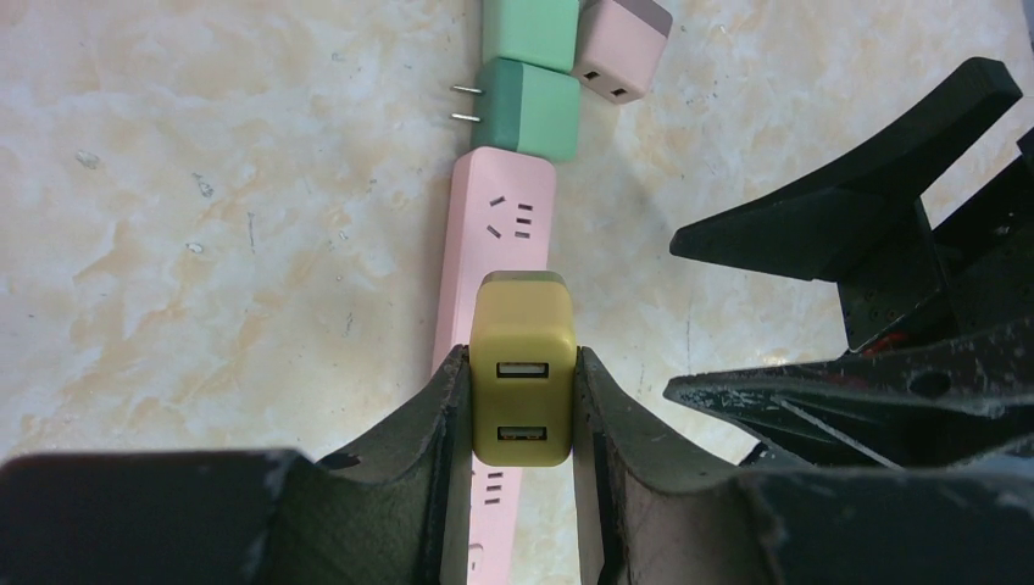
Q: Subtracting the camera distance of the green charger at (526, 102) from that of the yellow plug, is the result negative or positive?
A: negative
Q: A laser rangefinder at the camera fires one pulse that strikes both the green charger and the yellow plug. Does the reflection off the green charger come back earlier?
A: no
